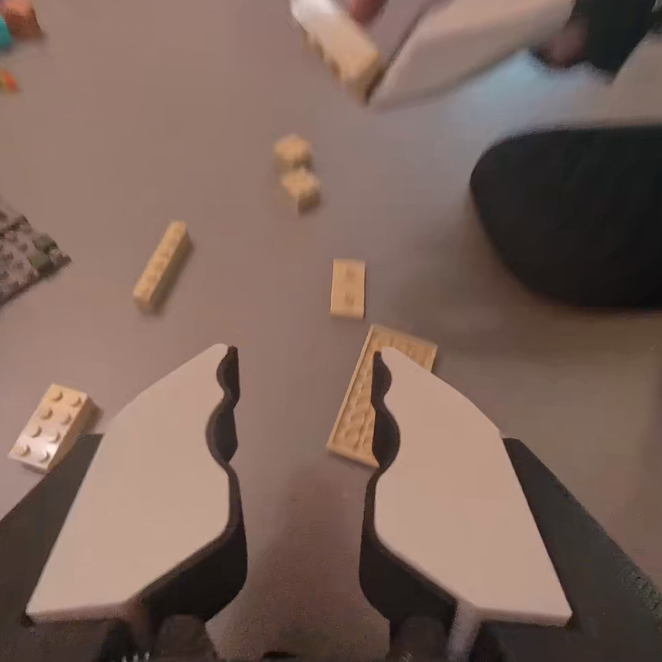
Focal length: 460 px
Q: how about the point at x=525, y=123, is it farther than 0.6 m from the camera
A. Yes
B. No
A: B. No
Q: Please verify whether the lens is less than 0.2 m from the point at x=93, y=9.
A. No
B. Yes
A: A. No
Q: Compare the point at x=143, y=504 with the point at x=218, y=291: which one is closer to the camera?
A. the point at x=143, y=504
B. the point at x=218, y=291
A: A. the point at x=143, y=504
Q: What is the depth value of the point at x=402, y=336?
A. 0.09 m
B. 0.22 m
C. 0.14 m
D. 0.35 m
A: B. 0.22 m
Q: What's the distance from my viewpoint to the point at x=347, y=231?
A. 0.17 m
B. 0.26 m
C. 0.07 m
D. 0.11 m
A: B. 0.26 m
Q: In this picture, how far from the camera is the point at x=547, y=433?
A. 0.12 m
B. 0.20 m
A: B. 0.20 m
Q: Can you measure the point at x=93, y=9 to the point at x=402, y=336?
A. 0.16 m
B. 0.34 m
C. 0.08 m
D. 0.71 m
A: B. 0.34 m
